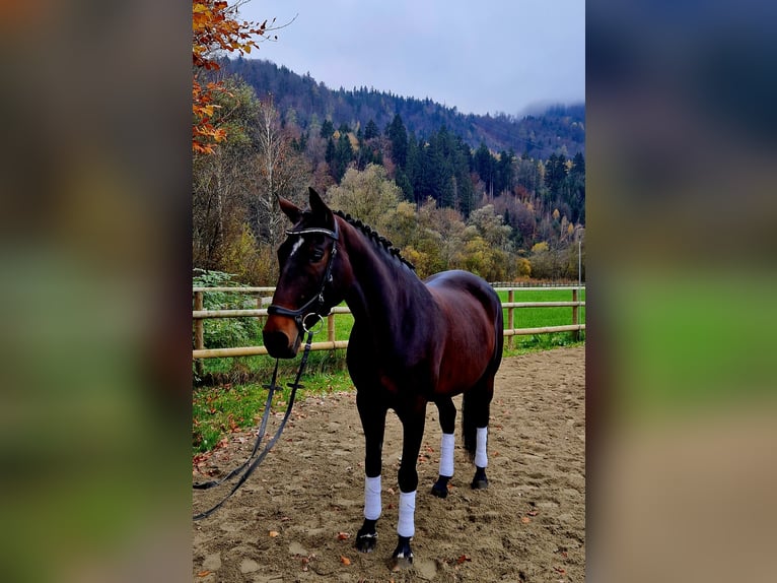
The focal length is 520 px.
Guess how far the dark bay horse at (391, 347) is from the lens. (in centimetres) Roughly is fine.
Around 292 centimetres

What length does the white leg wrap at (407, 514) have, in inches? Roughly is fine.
Around 10 inches

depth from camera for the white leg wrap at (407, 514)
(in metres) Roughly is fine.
Around 3.07 metres

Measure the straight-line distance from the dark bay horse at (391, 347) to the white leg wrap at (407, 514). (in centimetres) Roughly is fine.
Around 102 centimetres

